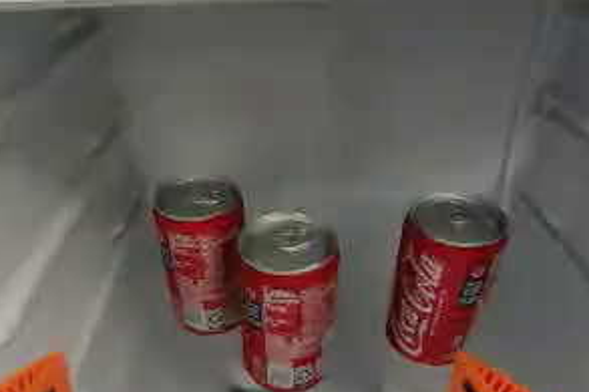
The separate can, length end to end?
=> 111 millimeters
